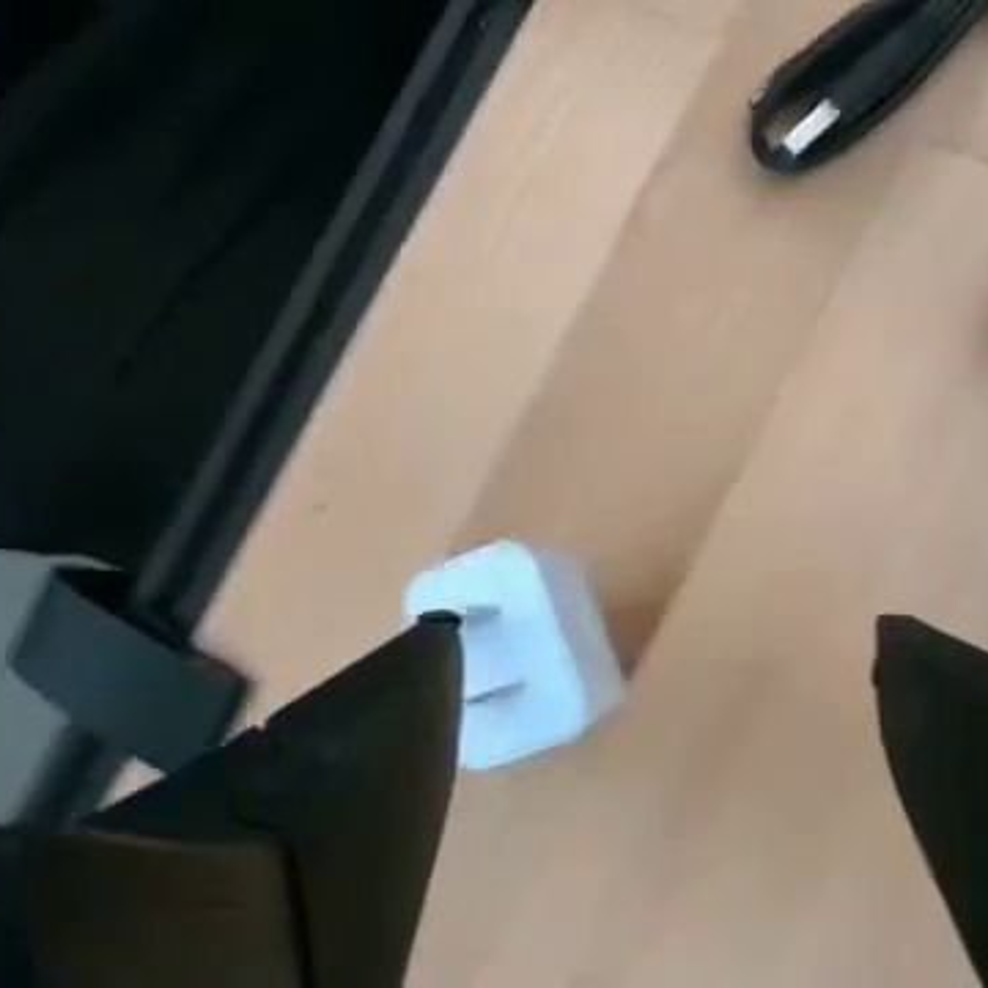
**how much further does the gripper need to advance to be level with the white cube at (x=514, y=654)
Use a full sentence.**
The approach depth from the fingertips to the white cube at (x=514, y=654) is about 2.6 centimeters.

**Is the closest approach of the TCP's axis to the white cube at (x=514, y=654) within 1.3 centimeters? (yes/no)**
no

